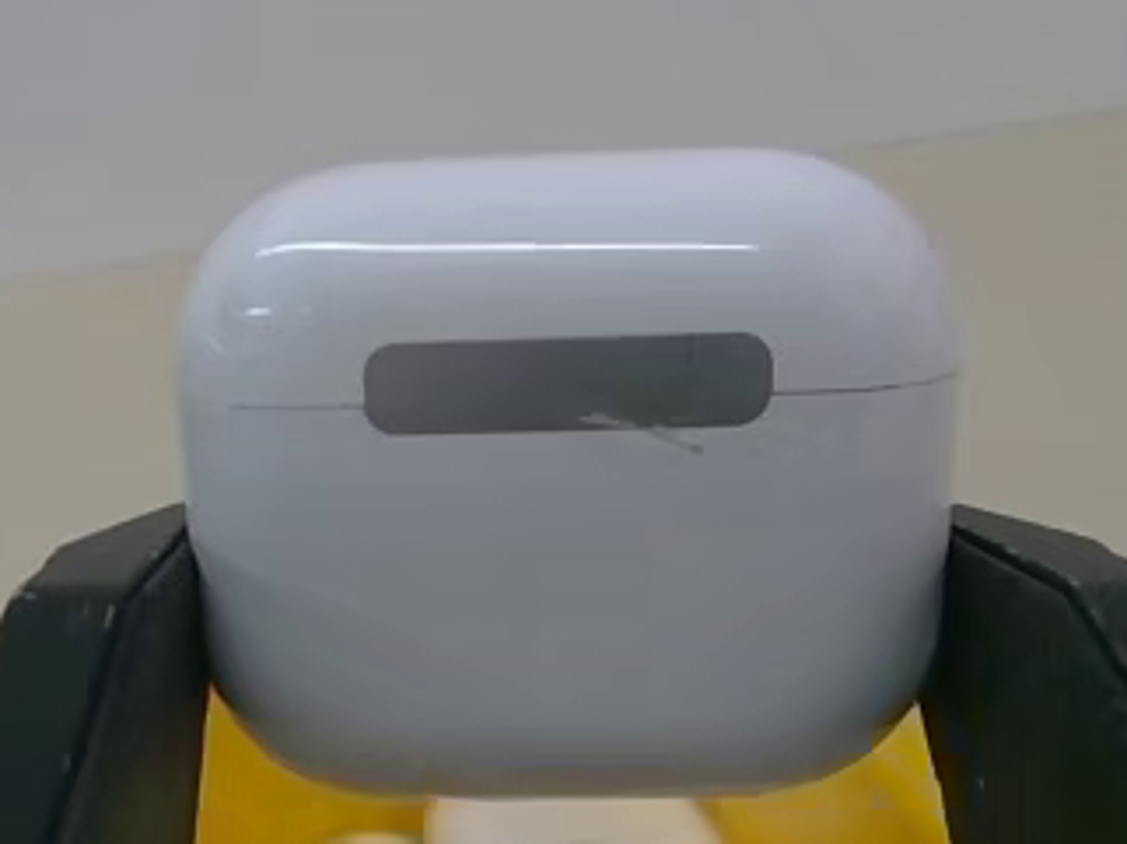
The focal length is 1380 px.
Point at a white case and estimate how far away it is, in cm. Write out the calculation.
Location: (568, 446)
Endpoints: (187, 472), (946, 472)
Apparent size = 946 − 187 = 759 px
Real size ≈ 4.7 cm
Depth = focal length × real size / apparent size = 1380 × 4.7 / 759 = 8.5 cm
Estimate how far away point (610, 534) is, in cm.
8.4
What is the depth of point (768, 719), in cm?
8.7
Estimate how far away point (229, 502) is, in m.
0.086
